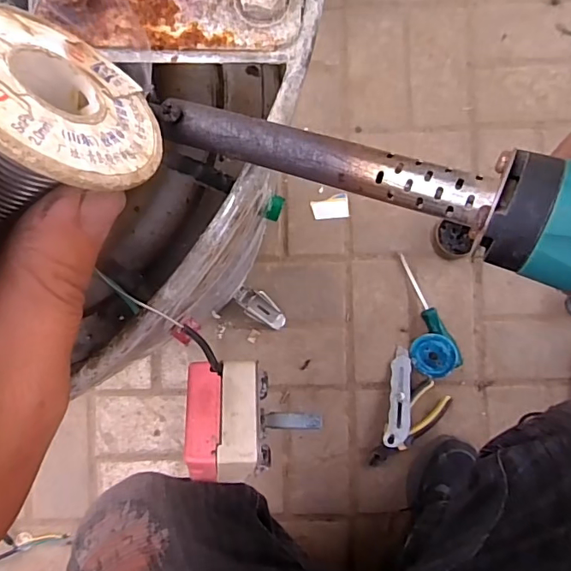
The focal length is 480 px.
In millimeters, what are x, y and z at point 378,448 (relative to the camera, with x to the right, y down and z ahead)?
(140, 246, 718)

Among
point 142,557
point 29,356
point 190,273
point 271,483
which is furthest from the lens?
point 271,483

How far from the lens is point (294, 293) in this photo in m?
0.74

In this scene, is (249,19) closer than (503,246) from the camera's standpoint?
No

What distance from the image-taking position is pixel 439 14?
76.5cm

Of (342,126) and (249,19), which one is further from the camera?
(342,126)

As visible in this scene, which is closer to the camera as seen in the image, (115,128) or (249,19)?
(115,128)

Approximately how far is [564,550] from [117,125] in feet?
1.36

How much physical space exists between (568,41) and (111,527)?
0.89m

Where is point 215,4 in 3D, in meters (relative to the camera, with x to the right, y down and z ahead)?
(-0.022, -0.087, 0.152)

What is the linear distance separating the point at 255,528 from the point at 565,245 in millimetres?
364

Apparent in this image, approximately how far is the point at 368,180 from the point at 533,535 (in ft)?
1.22

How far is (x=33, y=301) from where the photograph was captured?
10.9cm

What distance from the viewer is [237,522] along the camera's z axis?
0.38 meters

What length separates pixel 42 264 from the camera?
11.0 cm

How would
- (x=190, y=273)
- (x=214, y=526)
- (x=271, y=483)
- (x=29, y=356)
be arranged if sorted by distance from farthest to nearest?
(x=271, y=483)
(x=214, y=526)
(x=190, y=273)
(x=29, y=356)

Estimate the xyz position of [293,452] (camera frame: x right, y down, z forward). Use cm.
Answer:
(1.1, 25.8, 72.6)

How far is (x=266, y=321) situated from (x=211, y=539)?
0.41 m

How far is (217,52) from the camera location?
15.3 centimetres

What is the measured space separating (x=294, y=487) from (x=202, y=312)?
30.5 centimetres

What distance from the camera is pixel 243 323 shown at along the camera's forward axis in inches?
28.64

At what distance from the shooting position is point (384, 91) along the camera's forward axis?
75.6 centimetres

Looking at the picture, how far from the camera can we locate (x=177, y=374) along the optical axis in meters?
0.72
